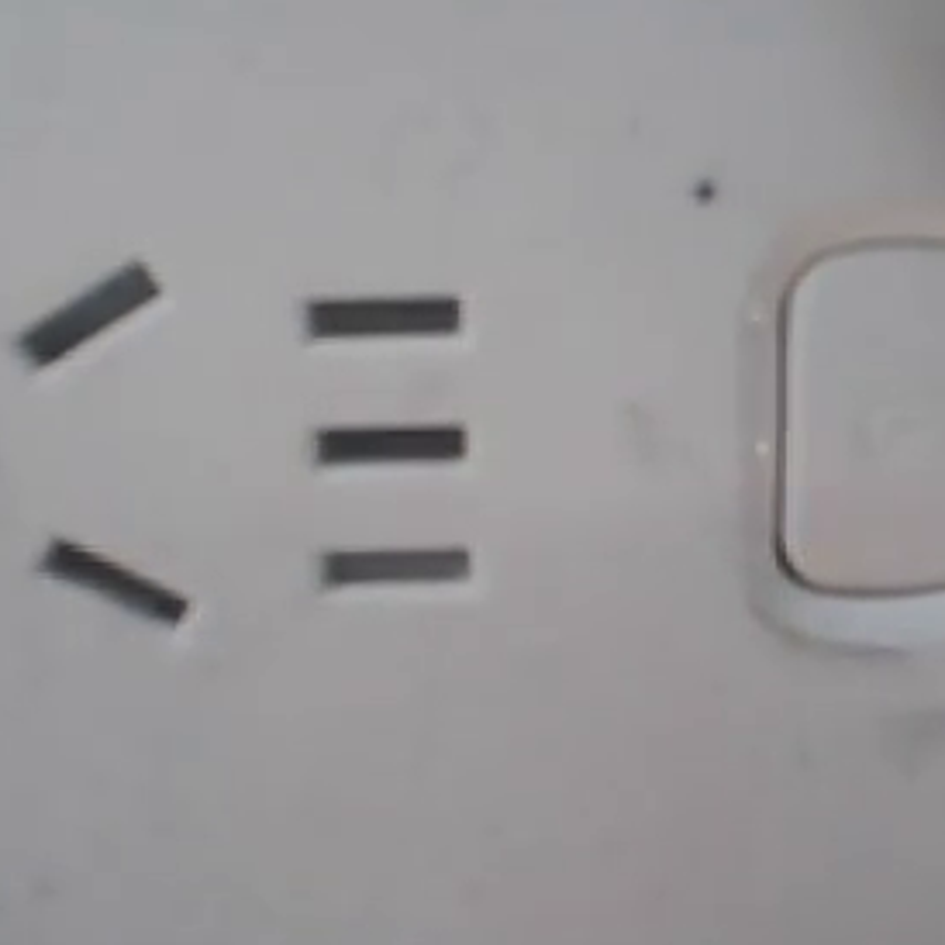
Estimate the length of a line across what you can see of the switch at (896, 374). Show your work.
Real size ≈ 1.5 cm
Edges: (890, 596), (900, 244)
Size in pixels = sqrt((900 - 890)^2 + (596 - 244)^2) = 352 px
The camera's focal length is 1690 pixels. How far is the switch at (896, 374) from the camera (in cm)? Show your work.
Depth = focal length * real size / size in pixels = 1690 * 1.5 / 352 = 7.2 cm
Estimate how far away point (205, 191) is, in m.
0.068
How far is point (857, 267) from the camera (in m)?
0.070
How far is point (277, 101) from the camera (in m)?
0.067
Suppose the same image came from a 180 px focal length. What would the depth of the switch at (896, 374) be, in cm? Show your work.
Depth = focal length * real size / size in pixels = 180 * 1.5 / 352 = 0.8 cm
